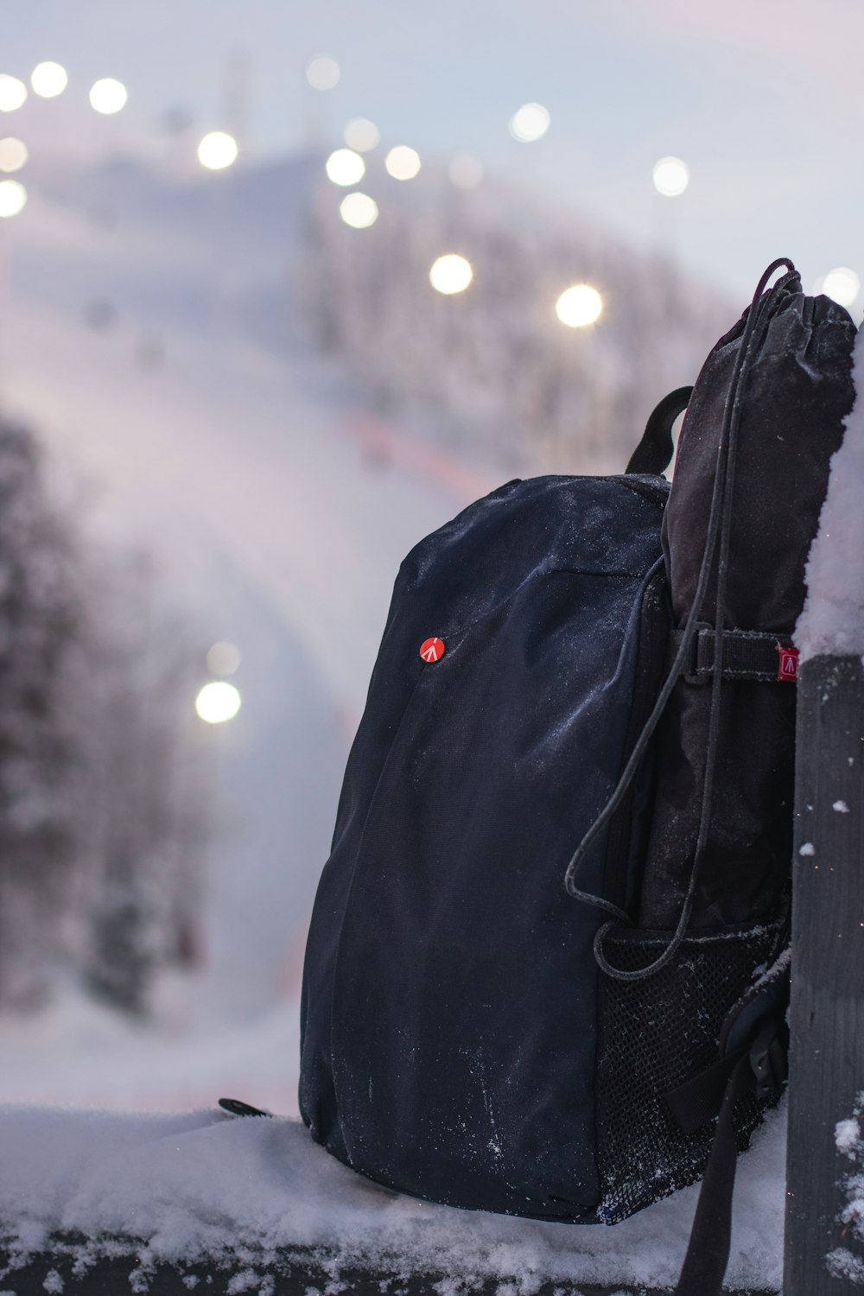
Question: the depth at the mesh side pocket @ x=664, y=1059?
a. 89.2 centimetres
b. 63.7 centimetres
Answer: a. 89.2 centimetres

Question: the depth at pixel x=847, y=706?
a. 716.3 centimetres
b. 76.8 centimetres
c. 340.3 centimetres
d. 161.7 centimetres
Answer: b. 76.8 centimetres

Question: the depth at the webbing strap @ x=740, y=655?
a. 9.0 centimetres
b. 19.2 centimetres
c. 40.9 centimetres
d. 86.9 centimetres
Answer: d. 86.9 centimetres

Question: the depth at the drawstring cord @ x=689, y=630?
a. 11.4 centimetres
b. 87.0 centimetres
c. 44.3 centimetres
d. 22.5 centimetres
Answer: b. 87.0 centimetres

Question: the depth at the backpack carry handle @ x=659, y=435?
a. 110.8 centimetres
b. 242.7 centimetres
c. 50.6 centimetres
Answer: a. 110.8 centimetres

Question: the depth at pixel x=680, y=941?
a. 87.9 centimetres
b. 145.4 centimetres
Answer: a. 87.9 centimetres

